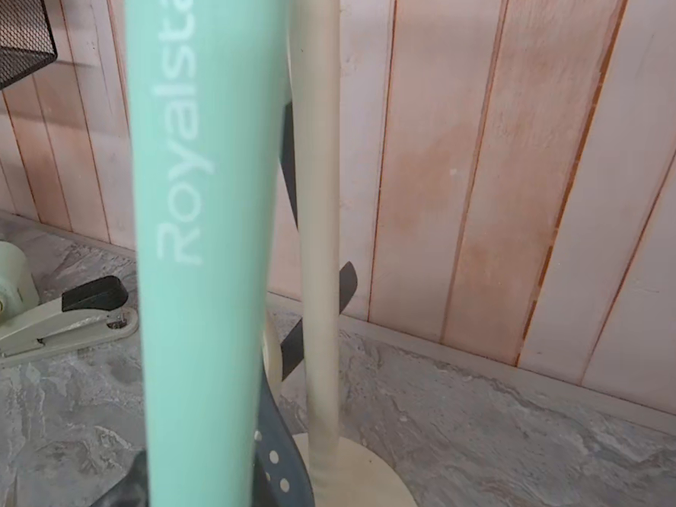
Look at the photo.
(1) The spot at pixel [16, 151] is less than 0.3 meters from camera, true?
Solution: No
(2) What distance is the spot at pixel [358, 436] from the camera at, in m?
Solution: It's 0.473 meters away.
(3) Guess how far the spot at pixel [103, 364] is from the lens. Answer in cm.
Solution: That's 50.5 centimeters.
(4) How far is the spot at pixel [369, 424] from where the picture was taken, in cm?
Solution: Somewhere near 48.3 centimeters.
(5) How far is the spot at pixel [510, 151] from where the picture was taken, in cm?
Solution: 44.5 centimeters from the camera.
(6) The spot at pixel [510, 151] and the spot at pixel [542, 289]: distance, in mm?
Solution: About 123 millimeters apart.
